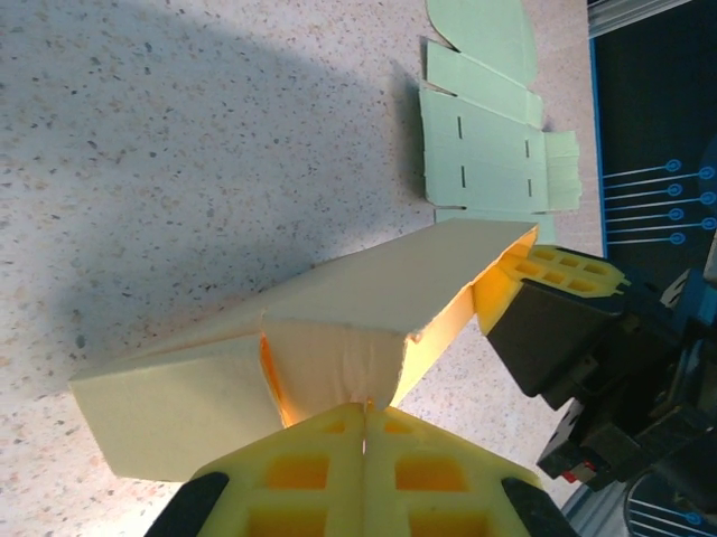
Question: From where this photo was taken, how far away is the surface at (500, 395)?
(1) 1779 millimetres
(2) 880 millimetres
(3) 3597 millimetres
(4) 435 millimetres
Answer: 4

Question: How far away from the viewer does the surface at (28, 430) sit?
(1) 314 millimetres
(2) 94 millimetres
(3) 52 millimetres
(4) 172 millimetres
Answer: 4

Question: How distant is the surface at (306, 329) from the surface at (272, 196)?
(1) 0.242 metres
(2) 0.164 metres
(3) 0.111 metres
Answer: 2

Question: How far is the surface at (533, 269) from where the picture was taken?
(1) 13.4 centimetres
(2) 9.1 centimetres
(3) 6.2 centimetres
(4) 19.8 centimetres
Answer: 4

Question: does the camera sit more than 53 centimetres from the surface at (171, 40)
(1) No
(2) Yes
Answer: 1

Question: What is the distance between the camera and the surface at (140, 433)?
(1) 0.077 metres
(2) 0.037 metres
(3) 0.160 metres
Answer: 3

